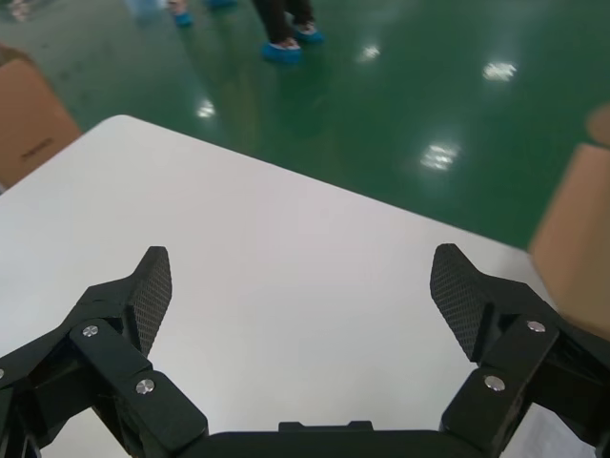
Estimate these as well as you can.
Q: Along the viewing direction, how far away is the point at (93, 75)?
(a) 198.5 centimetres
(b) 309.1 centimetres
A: (b) 309.1 centimetres
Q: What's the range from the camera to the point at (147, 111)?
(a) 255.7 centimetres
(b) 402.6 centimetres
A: (a) 255.7 centimetres
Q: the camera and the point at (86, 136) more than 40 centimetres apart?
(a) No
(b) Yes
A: (b) Yes
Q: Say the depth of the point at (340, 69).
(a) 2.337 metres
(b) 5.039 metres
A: (a) 2.337 metres
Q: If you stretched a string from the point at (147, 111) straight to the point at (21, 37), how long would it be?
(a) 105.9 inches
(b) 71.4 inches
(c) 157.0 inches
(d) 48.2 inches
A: (a) 105.9 inches
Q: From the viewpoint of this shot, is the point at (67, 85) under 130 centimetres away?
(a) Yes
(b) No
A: (b) No
